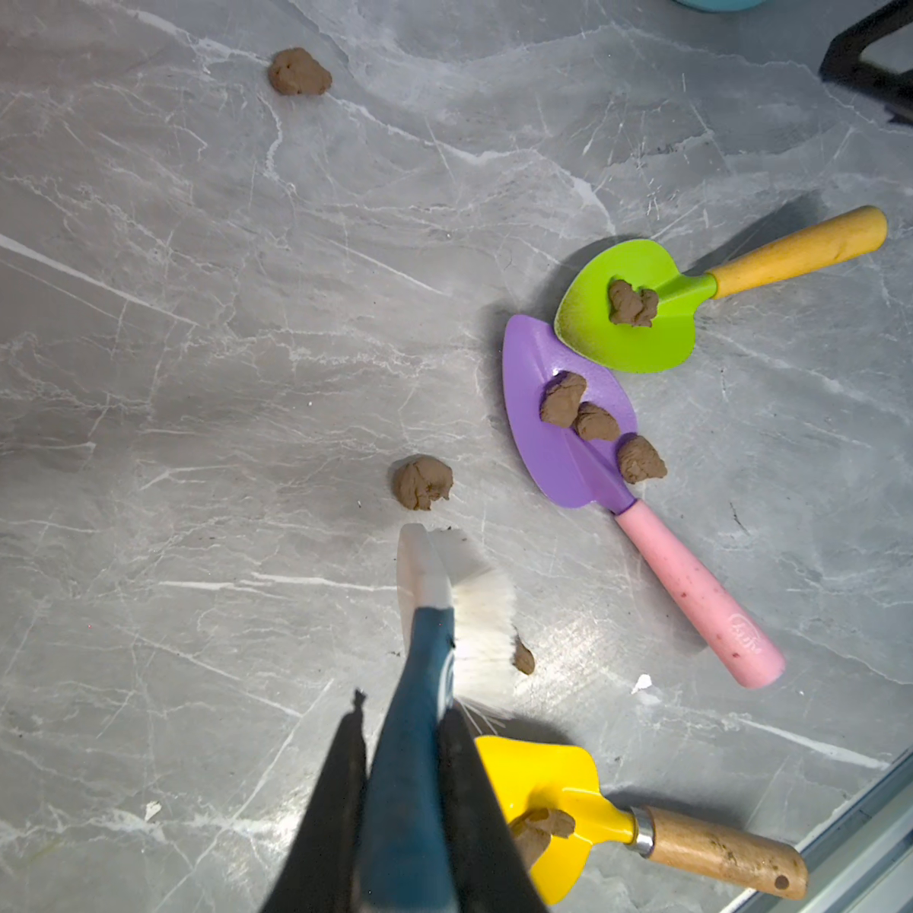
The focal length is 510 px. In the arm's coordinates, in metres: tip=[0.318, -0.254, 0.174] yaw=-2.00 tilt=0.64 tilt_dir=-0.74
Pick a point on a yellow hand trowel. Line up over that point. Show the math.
Yellow hand trowel: at (540, 774)
Going straight down, the gripper lands at: (406, 738)
Gap right in the picture ≈ 0.102 m
Gap up in the picture ≈ -0.079 m
Picture right, in the arm's axes = (cos(yaw), sin(yaw)) = (cos(-2.00), sin(-2.00)) = (-0.416, -0.909)
Picture up, in the arm's axes = (-sin(yaw), cos(yaw)) = (0.909, -0.416)
Move = gap right · picture right + gap up · picture up = 0.102 · (-0.416, -0.909) + (-0.079) · (0.909, -0.416) = (-0.114, -0.060) m
Goal = tip + move = (0.318, -0.254) + (-0.114, -0.060) = (0.204, -0.314) m
Distance to move = √((-0.114)² + (-0.060)²) = 0.129 m
Already lined up (within 0.02 m)? 0.129 ≥ 0.02, so no
